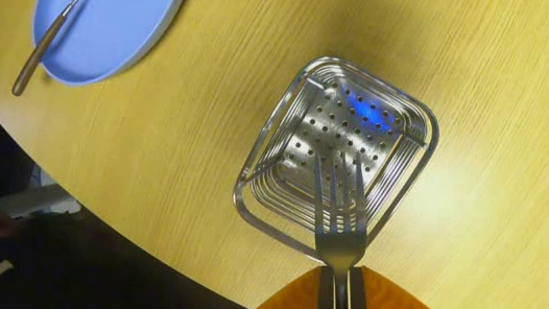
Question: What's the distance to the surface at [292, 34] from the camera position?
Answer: 10.2 inches

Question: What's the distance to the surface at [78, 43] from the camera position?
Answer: 12.2 inches

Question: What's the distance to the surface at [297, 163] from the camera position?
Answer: 10.6 inches

